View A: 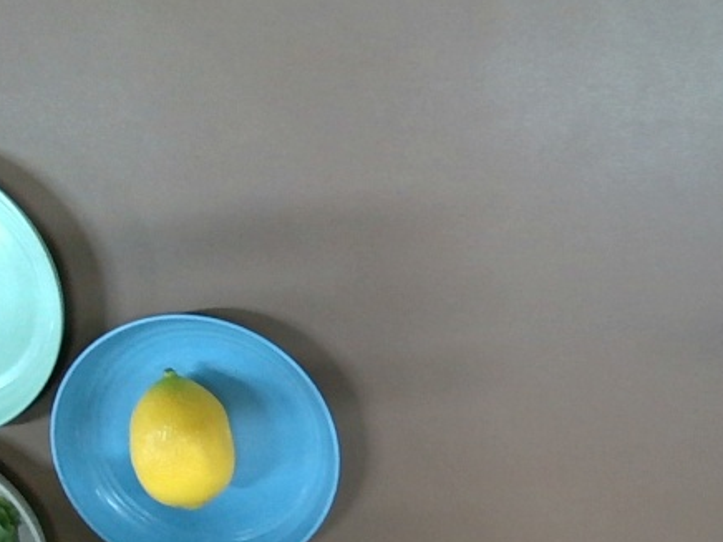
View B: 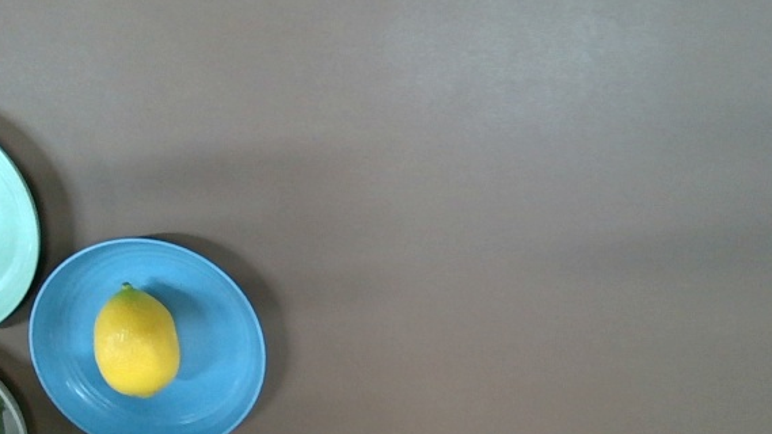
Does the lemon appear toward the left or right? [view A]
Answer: left
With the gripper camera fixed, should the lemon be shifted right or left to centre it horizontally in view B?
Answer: right
